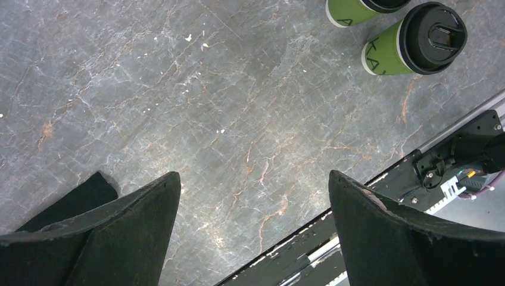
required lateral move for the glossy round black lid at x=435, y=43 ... Right.
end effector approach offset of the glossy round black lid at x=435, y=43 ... 9 inches.
